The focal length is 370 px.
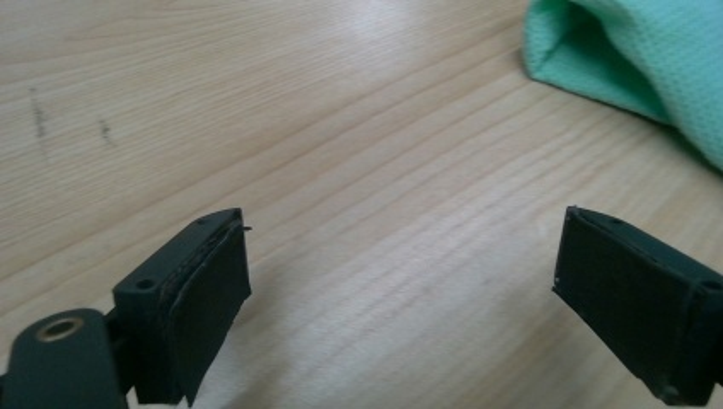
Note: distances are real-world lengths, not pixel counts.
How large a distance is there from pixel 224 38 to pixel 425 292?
5.61 inches

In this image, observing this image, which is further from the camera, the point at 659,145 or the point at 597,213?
the point at 659,145

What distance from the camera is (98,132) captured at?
14.1 centimetres

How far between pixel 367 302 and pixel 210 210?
61mm

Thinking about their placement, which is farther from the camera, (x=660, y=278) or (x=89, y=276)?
(x=89, y=276)

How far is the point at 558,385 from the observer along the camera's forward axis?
9.8 cm

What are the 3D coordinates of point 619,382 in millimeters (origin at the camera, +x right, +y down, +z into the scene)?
(69, 48, 99)

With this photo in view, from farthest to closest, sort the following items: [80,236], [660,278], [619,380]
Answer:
[80,236] → [619,380] → [660,278]

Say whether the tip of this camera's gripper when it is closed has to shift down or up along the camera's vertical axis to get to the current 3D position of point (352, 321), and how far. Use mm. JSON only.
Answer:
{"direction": "down", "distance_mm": 26}

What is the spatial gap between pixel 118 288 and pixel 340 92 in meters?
0.113

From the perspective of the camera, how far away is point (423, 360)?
102 millimetres

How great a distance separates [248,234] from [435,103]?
0.287ft

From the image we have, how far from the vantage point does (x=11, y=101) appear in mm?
149

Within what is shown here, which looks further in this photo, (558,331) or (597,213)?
(558,331)

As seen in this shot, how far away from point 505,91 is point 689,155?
2.75 inches

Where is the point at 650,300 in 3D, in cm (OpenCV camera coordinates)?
(5.3, 1.7, 6.7)

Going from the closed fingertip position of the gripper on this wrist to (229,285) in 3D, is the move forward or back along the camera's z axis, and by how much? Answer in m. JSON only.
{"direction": "back", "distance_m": 0.031}

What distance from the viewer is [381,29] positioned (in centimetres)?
17.0

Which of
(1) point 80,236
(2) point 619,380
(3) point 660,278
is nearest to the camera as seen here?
(3) point 660,278

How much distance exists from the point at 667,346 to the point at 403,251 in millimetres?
68

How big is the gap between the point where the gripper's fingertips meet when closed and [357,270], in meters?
0.017

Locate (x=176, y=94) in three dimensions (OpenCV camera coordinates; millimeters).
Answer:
(-76, -45, 150)

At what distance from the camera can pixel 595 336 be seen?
0.104 m

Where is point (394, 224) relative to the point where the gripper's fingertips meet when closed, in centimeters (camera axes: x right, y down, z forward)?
(0.1, -0.1, 0.8)

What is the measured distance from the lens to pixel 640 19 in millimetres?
126

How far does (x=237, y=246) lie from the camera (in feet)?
0.281

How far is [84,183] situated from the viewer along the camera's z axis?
0.130 m
